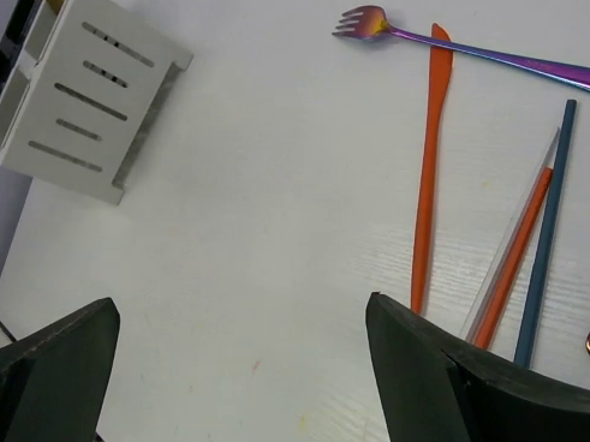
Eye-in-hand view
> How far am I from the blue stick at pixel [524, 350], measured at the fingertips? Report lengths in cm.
15.1 cm.
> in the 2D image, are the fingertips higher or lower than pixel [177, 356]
Higher.
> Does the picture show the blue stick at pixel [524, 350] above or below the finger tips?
Below.
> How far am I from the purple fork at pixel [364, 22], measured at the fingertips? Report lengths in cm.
25.7 cm.
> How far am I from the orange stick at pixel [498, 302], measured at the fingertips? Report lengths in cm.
15.1 cm.
